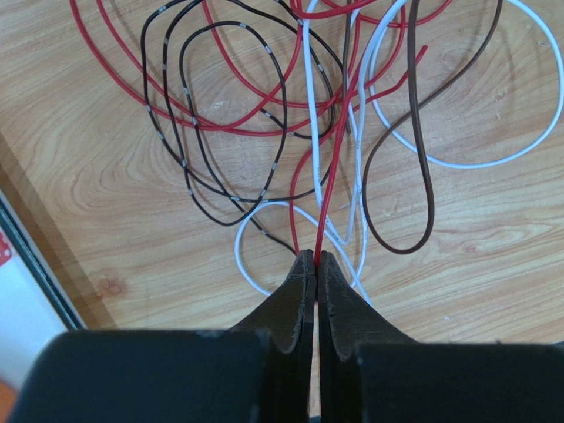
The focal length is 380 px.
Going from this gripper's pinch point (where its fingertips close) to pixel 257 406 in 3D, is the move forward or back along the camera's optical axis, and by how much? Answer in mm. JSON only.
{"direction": "back", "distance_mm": 117}

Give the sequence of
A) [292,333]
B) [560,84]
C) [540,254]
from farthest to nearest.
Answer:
1. [540,254]
2. [560,84]
3. [292,333]

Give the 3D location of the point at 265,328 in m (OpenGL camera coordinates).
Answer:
(-0.003, -0.024, -0.077)

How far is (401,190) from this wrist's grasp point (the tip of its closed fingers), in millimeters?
64

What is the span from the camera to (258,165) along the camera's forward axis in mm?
183

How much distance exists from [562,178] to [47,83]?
24.5 cm

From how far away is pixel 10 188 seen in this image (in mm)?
192

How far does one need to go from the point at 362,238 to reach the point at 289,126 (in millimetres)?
66

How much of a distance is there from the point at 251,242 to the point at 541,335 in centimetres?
17.1

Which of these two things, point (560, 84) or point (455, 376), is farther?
point (560, 84)

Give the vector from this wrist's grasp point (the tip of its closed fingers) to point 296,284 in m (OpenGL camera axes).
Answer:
(-0.010, 0.000, 0.042)

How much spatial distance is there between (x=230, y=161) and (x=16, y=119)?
97 mm

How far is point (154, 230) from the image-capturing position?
19.5 centimetres

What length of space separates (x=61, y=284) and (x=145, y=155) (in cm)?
8.2

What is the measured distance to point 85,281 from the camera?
204 millimetres

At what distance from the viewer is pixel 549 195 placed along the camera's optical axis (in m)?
0.18

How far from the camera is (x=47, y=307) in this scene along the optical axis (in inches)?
8.00

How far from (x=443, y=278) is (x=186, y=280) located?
13.4 cm

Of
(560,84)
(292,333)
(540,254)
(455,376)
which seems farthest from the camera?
(540,254)

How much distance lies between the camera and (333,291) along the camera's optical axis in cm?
10.0

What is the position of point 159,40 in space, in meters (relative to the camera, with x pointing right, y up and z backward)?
(-0.052, 0.074, -0.170)

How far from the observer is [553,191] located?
178 millimetres

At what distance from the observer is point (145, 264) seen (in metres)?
0.20

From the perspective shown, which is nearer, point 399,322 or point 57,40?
point 57,40

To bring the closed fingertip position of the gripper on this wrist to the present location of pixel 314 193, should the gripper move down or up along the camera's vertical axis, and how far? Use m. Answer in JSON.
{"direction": "up", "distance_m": 0.029}

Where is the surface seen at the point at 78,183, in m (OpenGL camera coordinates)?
(-0.096, 0.013, -0.190)

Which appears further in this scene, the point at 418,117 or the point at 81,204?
the point at 81,204
